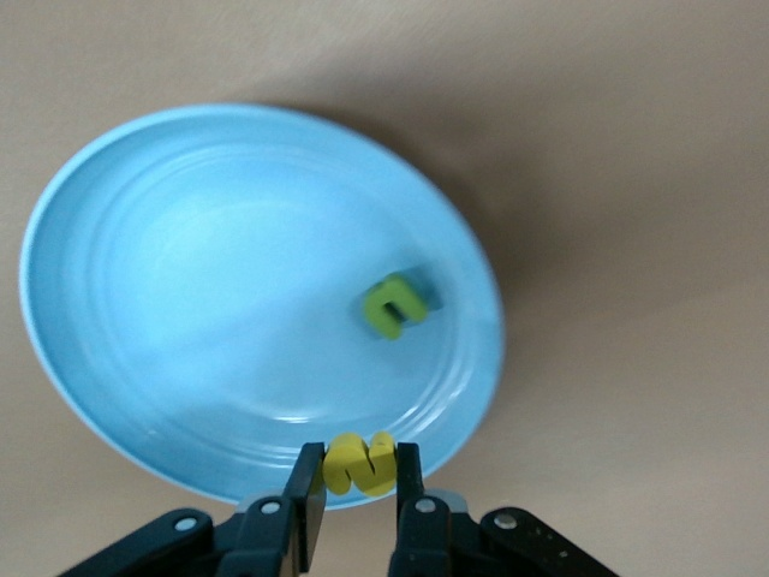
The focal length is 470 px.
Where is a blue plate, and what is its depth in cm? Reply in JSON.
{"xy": [180, 302], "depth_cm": 21.0}
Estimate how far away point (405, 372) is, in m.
0.220
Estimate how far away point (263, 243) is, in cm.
19.6
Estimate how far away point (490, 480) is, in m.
0.263
